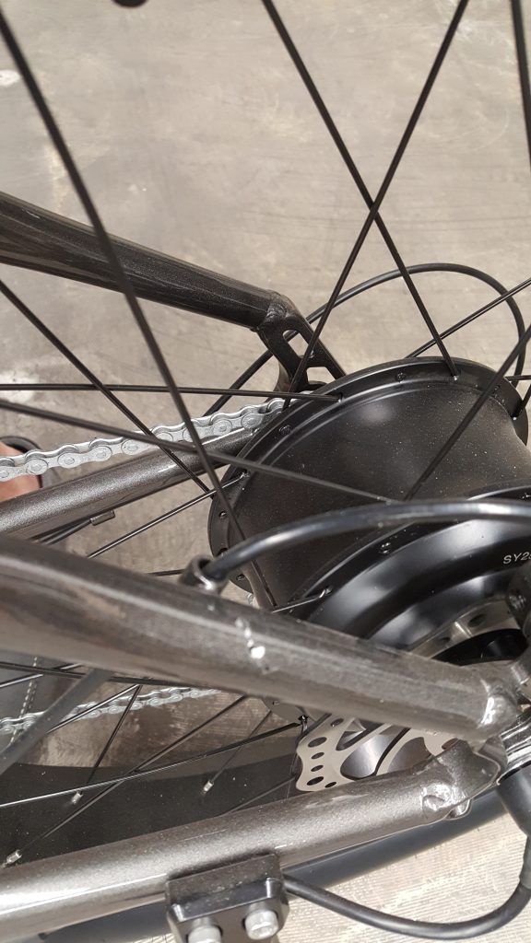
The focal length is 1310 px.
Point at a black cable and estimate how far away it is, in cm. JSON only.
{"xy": [387, 279], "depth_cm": 58.3}
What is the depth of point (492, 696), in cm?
43.0
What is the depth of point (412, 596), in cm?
45.7
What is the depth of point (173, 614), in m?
0.370
